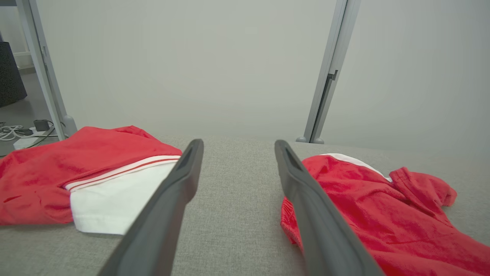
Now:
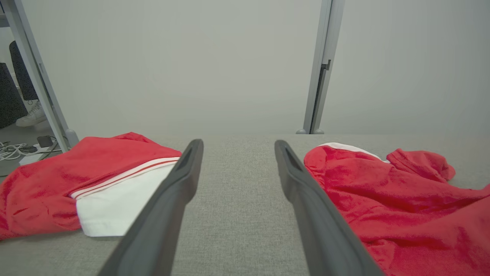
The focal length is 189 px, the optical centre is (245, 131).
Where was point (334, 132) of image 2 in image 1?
[334, 142]
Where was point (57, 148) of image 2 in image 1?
[53, 133]
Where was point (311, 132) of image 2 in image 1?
[311, 141]
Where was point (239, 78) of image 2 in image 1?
[244, 80]
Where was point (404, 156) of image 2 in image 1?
[408, 176]
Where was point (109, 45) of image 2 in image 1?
[116, 35]
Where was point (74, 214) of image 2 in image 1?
[67, 207]
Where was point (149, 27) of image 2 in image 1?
[158, 21]
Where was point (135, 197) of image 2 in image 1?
[132, 194]
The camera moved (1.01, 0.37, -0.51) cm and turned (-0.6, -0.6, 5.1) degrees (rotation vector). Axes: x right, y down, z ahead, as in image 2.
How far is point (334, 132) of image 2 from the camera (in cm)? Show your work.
In image 1: (334, 142)
Lens distortion: small
With the camera's turn undone = (334, 142) rotated by (0.6, 0.6, -5.1) degrees = (337, 132)
Disparity in x = 337 - 334 = 3 px, too small to triangulate
Estimated depth ≈ 76.3 cm
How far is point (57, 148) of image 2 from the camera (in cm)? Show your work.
In image 1: (53, 133)
Lens distortion: too large to triangulate
Estimated depth ≈ 104.6 cm
